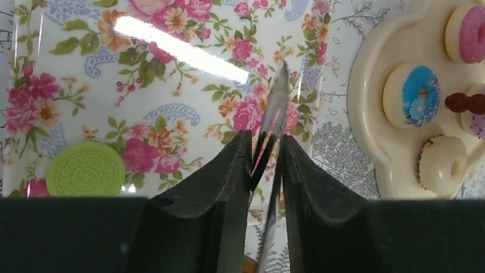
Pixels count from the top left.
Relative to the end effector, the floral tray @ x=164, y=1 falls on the left.
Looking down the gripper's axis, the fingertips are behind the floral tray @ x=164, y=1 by 113 millimeters.
